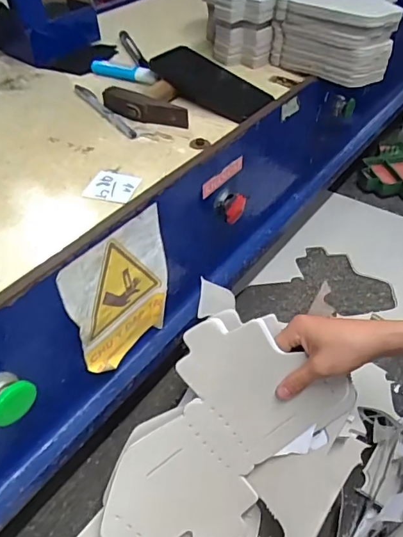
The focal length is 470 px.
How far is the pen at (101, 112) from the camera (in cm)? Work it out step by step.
Edge pixels: (74, 85), (136, 138)
Physical size across the view ≈ 10.0 cm
Size in pixels = √((136 - 74)² + (138 - 85)²) = 82 px
Distance from the camera = focal length × physical size / size in pixels = 470 × 10.0 / 82 = 57.3 cm
